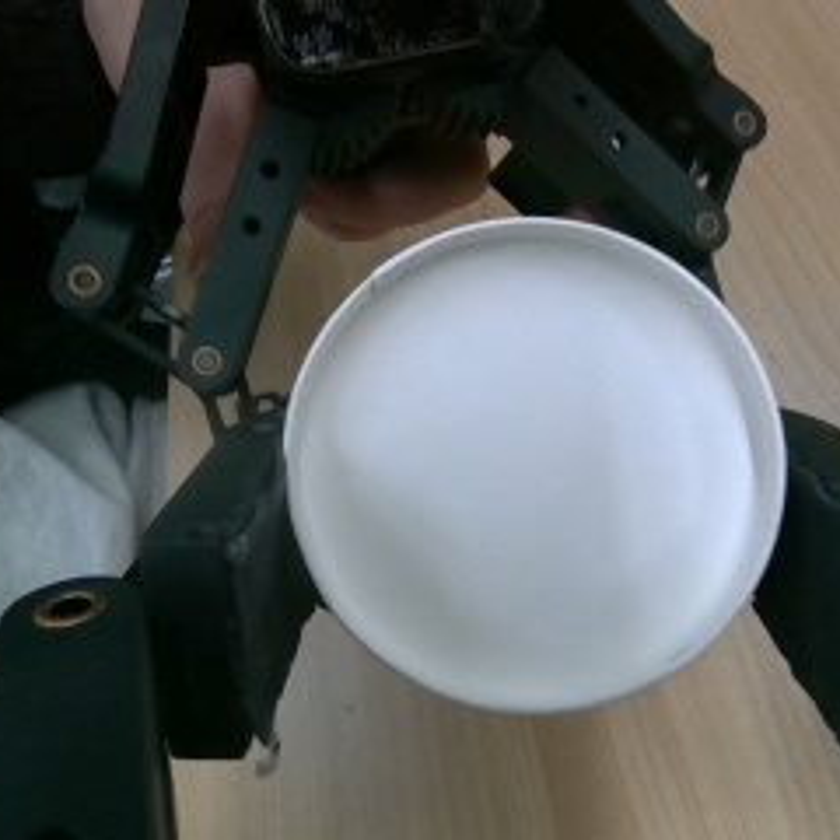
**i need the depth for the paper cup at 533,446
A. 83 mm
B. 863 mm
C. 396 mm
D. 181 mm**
A

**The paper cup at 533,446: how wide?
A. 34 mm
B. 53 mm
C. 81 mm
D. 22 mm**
B

